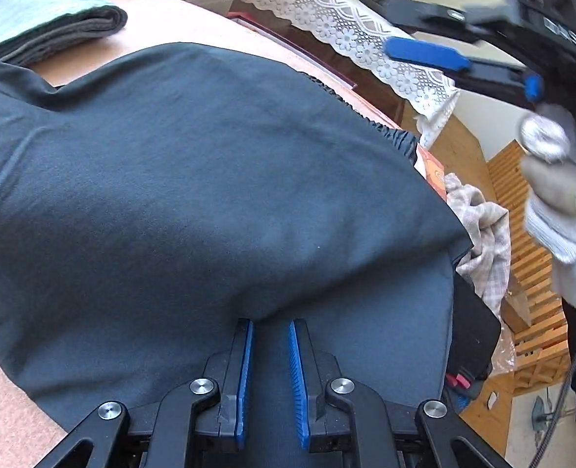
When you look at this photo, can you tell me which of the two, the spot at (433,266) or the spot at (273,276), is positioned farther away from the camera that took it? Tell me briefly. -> Probably the spot at (433,266).
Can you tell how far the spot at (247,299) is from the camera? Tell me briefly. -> Approximately 11.9 cm.
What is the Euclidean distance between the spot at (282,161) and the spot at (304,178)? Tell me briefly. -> Just about 1.4 cm.
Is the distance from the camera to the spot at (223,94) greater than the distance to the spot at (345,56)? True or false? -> False.
